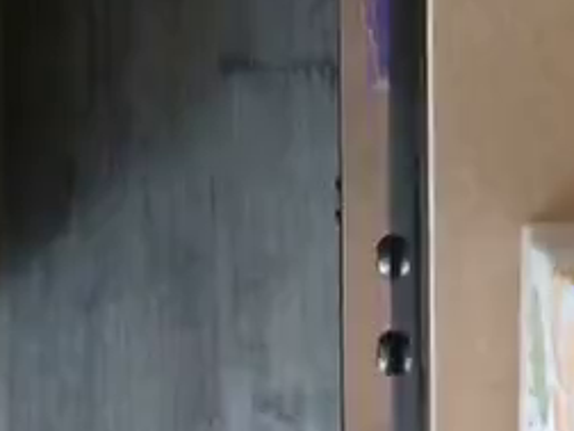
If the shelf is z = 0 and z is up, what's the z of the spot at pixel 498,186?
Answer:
Around 0 cm
